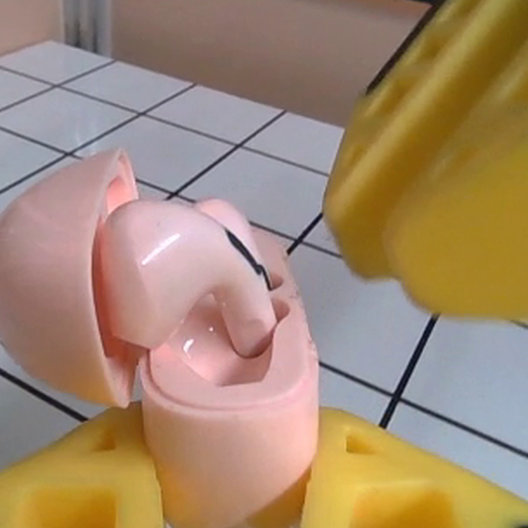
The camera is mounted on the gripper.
[request] If this photo were flipped horizontally, which side would the pale pink earbud at (170, 255) be on, right or left? Format: JSON
[reply] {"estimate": "right"}
[request] If the camera were level and pointing due north, would the pale pink earbud at (170, 255) be toward the west or east? Format: JSON
[reply] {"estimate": "west"}
